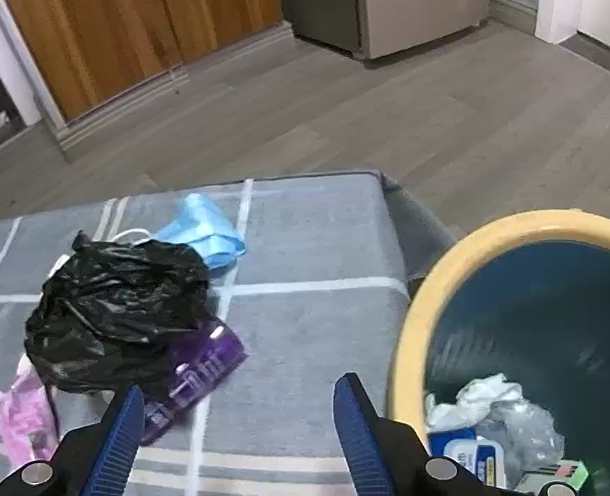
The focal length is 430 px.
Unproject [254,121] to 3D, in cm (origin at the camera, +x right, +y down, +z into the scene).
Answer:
(-9.6, -25.4, 83.7)

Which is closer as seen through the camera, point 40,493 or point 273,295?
point 40,493

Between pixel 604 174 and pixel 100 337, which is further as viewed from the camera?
pixel 604 174

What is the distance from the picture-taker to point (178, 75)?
2.950 feet

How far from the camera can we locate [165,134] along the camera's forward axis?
84.8 cm

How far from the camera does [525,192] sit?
0.65 meters

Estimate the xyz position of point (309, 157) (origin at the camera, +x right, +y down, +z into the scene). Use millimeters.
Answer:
(10, -158, 746)

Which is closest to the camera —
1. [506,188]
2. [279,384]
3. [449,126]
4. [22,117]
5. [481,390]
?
[279,384]

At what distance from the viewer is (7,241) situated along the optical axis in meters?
0.36

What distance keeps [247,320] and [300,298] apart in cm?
3.7

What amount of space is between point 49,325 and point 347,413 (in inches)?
6.11

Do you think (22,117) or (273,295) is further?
(22,117)

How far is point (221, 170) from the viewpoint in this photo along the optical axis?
0.75 m

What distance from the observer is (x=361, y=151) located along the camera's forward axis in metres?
0.74

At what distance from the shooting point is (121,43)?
76.3 centimetres

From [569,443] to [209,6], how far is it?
3.272 ft

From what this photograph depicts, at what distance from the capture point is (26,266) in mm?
331

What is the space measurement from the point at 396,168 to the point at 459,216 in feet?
0.47

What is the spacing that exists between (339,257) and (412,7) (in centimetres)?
87.1

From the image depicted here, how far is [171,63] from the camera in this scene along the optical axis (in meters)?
0.87

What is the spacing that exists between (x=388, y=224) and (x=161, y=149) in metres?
0.63

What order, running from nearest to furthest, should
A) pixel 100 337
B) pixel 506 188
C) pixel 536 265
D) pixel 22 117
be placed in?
pixel 100 337 → pixel 536 265 → pixel 506 188 → pixel 22 117

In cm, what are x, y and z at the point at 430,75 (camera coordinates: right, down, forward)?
(30.0, -40.0, 91.5)
